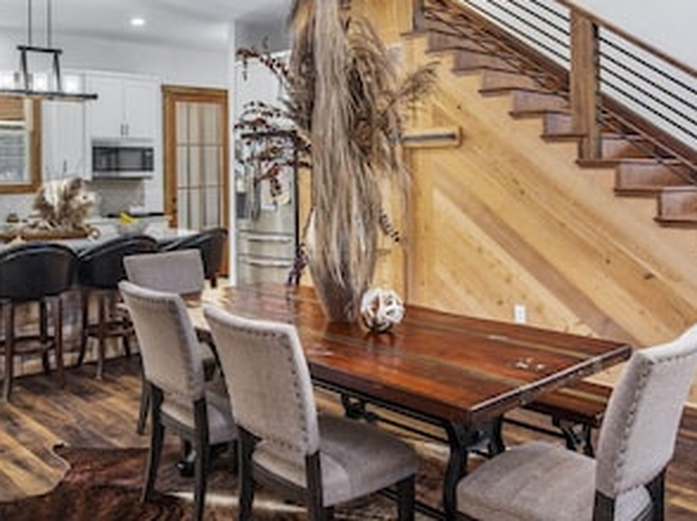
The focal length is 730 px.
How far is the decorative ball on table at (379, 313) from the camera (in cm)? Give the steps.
Opposite edges: (382, 287), (382, 333)
Actual span ~ 17.7 cm
Span in the image = 333 - 287 = 46 px
Distance from the camera = focal length * actual span / span in the image = 730 * 17.7 / 46 = 280.9 cm
